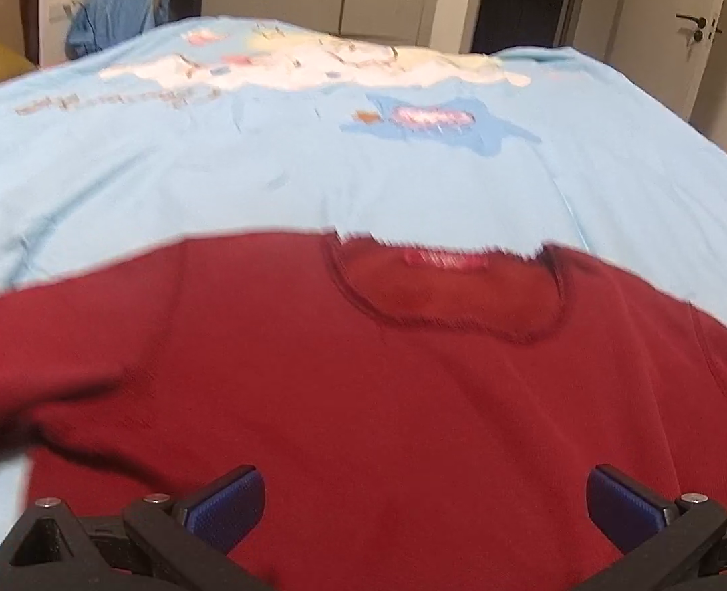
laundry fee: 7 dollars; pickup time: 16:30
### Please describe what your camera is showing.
A red top is laid out on a bed with a light blue printed cover, with my open gripper above it and a door in the background.

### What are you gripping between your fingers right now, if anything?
Nothing, the gripper is open.

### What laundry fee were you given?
7 dollars

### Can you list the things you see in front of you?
I see a red garment, a light blue bed cover with a printed design, a door with a dark handle, and some blue fabric in the background.

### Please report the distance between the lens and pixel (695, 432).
Depth: 21.0 centimeters.

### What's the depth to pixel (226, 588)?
About 6.3 centimeters from the camera.

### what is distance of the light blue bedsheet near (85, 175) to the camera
Close to 47.0 centimeters.

